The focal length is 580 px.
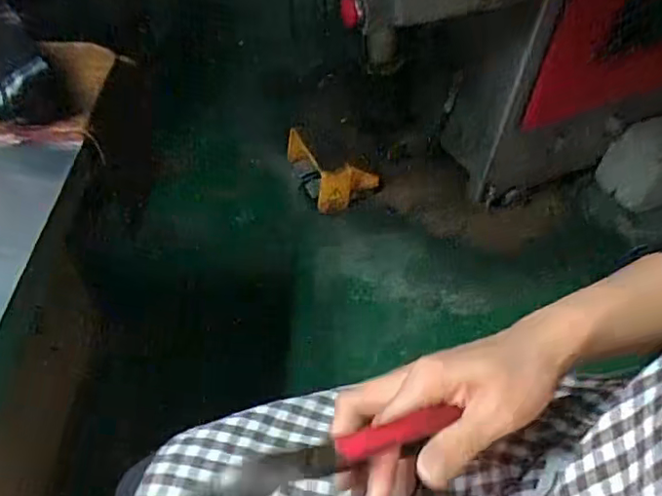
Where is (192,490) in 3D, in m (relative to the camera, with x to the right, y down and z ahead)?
(-0.089, 0.157, 0.367)

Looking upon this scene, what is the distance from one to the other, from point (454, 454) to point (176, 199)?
615 mm

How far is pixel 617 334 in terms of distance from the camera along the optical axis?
0.352 m

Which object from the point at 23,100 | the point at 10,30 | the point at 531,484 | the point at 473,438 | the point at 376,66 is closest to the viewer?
the point at 473,438

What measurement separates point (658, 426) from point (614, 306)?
0.107 m

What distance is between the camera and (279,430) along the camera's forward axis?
1.336 ft

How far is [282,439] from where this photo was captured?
0.401 meters

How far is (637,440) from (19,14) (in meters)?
1.182

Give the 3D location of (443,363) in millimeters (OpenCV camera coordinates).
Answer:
(65, 67, 335)

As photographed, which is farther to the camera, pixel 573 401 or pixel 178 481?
pixel 573 401

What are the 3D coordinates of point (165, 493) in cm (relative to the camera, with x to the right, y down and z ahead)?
(-10.7, 15.9, 36.6)

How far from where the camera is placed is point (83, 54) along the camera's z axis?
2.775ft

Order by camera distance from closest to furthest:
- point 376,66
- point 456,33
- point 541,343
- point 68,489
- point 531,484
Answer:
point 541,343, point 531,484, point 456,33, point 376,66, point 68,489

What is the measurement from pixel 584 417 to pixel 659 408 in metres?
0.158

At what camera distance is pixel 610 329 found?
13.79 inches

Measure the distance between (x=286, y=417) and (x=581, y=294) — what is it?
217 millimetres

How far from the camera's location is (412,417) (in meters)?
0.318

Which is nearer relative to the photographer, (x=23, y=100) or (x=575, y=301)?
(x=575, y=301)

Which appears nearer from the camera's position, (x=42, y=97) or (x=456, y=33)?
(x=456, y=33)

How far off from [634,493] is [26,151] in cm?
77.0

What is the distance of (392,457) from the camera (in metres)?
0.308

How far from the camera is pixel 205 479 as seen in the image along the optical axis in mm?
371

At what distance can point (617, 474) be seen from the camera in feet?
0.920
